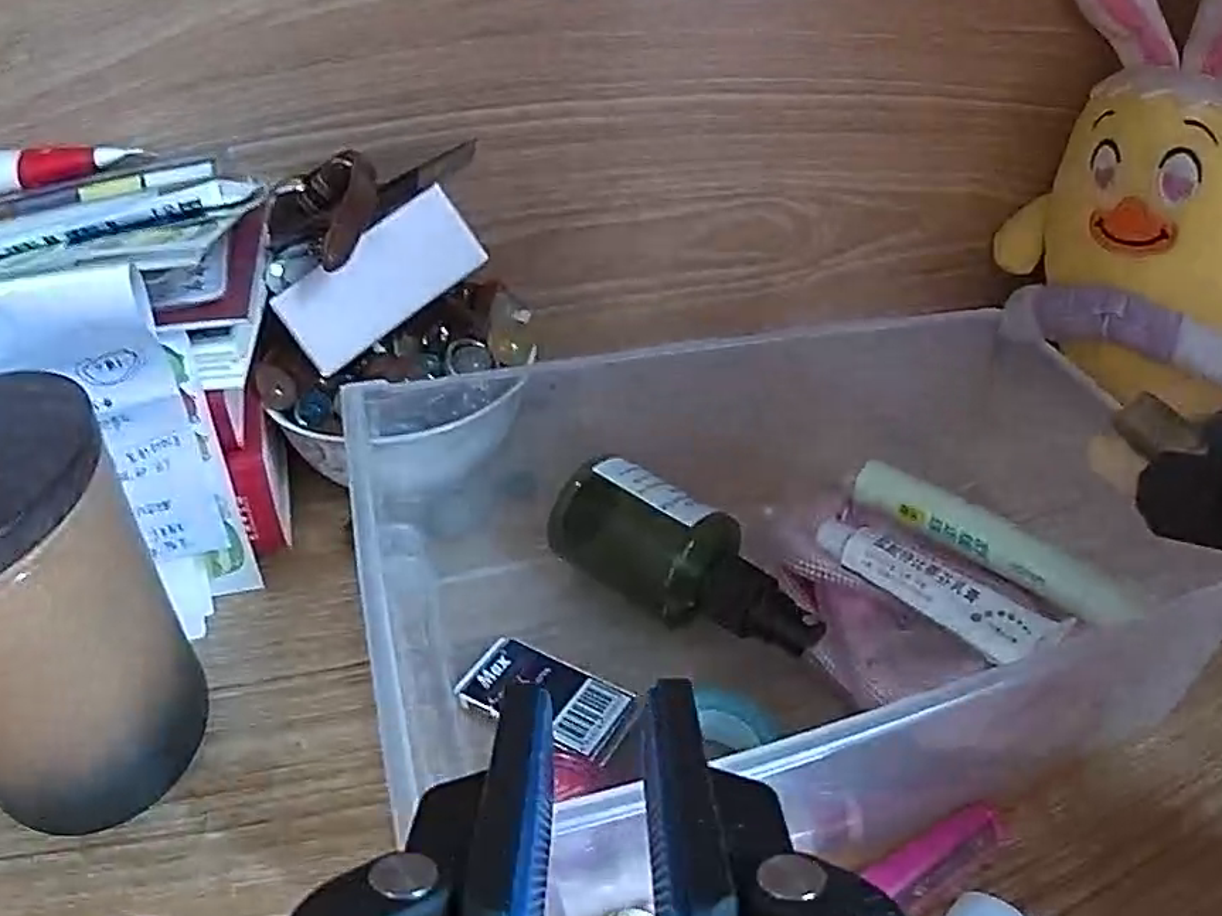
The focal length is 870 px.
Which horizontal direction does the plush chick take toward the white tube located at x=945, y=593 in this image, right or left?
left
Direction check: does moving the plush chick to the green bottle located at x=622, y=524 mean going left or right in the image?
left
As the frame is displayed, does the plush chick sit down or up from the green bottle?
up
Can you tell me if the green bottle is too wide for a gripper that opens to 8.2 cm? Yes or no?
No
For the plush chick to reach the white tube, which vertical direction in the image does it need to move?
down
